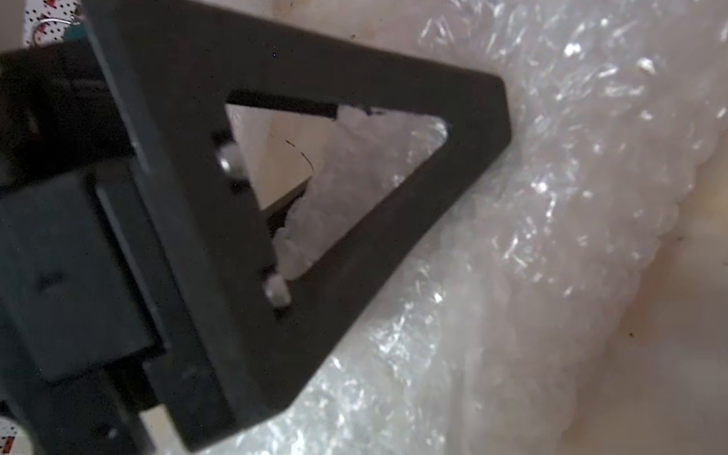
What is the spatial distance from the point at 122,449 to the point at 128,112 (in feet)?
0.161

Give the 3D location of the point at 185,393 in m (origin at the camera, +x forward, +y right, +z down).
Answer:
(0.080, -0.029, 0.026)

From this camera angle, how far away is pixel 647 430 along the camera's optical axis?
13.1 cm

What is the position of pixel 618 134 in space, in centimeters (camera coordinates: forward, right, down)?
(10.9, 5.9, -2.0)

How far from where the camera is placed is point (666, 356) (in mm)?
133

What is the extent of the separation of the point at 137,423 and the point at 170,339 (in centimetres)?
1.6

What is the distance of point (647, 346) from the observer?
0.137 m

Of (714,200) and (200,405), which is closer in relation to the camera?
(200,405)

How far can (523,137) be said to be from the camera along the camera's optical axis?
111mm

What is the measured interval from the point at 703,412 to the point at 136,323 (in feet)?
0.462

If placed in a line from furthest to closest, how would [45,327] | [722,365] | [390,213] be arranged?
[722,365] > [390,213] > [45,327]

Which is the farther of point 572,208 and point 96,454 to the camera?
point 572,208

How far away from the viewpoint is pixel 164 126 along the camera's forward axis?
0.237 ft

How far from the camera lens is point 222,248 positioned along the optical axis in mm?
78

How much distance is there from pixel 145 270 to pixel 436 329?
65mm

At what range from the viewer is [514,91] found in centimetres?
11.4

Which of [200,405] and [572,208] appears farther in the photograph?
[572,208]

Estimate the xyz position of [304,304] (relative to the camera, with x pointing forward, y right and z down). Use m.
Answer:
(0.090, -0.011, 0.014)

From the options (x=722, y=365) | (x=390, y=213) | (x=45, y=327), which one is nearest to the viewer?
(x=45, y=327)

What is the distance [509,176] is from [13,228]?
9.2cm

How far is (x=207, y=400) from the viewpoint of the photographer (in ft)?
0.264

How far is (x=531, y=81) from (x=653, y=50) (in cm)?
2.8

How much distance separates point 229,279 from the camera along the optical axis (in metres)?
0.078
